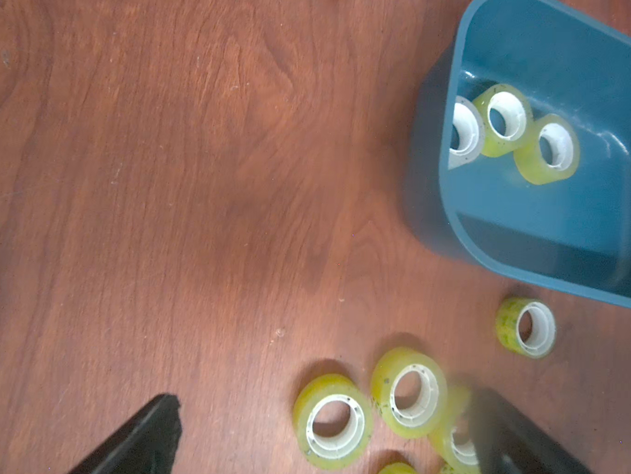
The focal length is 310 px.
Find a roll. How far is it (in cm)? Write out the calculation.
Position in the image: (330, 452)
Opposite edges: (301, 392), (361, 452)
Span in pixels = √((361 - 301)² + (452 - 392)²) = 85 px
True span ≈ 5.0 cm
Depth = focal length · true span / span in pixels = 310 · 5.0 / 85 = 18.2 cm
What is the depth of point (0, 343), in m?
0.16
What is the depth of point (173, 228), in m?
0.19
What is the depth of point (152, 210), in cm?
18.8
